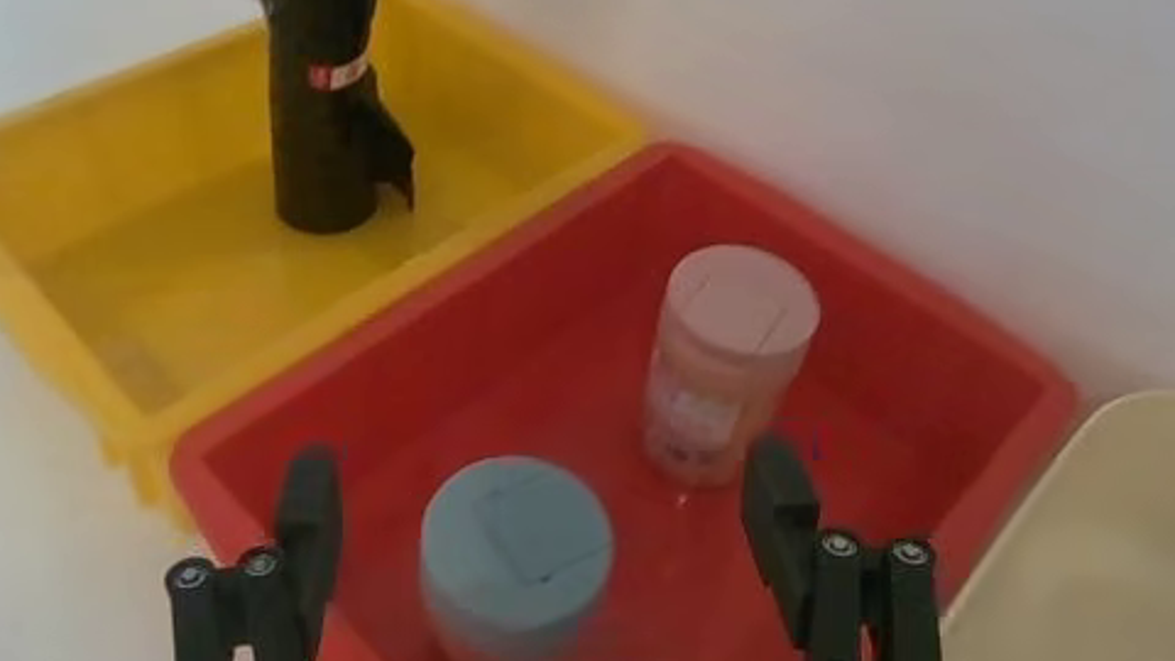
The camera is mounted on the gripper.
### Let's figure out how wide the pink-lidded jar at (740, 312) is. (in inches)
To grasp the pink-lidded jar at (740, 312), the gripper must open about 1.8 inches.

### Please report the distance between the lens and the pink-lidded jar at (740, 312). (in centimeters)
Seen from the camera, the pink-lidded jar at (740, 312) lies at a depth of 31.3 centimeters.

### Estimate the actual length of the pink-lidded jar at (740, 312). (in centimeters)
From one end to the other, the pink-lidded jar at (740, 312) is roughly 8.8 centimeters.

